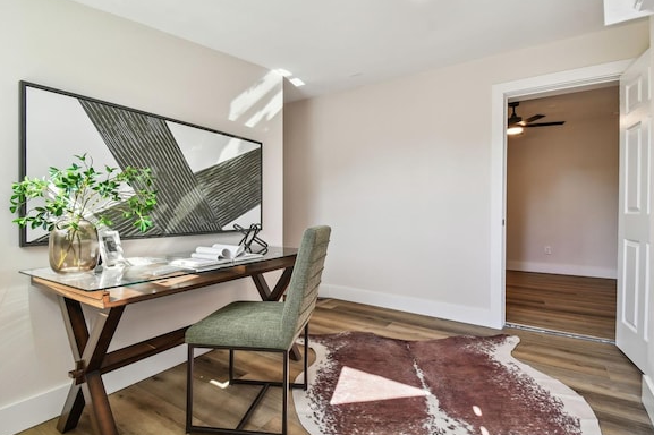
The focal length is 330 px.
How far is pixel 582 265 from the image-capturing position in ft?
16.4

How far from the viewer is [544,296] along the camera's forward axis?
3878 mm

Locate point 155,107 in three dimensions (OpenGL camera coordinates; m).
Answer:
(-1.13, 0.73, -2.21)

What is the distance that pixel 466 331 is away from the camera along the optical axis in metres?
2.78

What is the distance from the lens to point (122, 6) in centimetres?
199

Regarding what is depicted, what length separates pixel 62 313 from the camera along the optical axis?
1645 mm

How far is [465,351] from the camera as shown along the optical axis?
2.38 m

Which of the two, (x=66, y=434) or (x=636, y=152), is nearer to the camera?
(x=66, y=434)

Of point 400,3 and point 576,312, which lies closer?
point 400,3

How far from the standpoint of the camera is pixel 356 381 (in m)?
2.01

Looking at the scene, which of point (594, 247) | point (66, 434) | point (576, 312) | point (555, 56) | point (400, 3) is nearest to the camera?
point (66, 434)

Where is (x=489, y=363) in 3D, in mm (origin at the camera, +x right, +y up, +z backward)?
(1108, -994, -2194)

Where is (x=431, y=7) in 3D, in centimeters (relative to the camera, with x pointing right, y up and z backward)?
(66, 133, -205)

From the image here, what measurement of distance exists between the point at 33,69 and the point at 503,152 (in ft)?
10.6

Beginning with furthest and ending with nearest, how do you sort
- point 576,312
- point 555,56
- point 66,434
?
point 576,312 > point 555,56 > point 66,434

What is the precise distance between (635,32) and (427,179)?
1802mm

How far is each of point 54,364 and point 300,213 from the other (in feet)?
8.98

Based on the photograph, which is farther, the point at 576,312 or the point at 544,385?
the point at 576,312

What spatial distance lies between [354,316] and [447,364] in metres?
1.17

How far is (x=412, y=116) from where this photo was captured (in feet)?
10.8

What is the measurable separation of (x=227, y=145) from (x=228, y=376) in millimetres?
1668

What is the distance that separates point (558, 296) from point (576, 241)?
68.7 inches

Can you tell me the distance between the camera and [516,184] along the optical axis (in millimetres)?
5613
